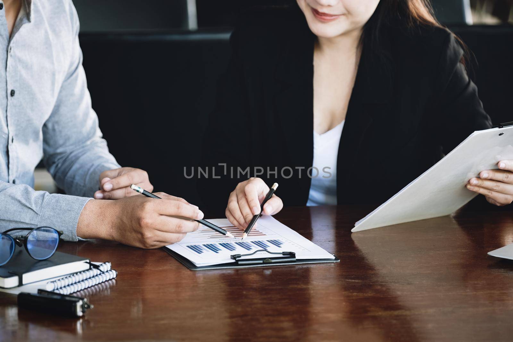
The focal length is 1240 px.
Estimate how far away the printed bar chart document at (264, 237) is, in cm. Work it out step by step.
Edges: (166, 246), (335, 257)
Real size ≈ 26.8 cm
Size in the image = √((335 - 166)² + (257 - 246)²) = 169 px
Depth = focal length × real size / size in the image = 1240 × 26.8 / 169 = 196.6 cm
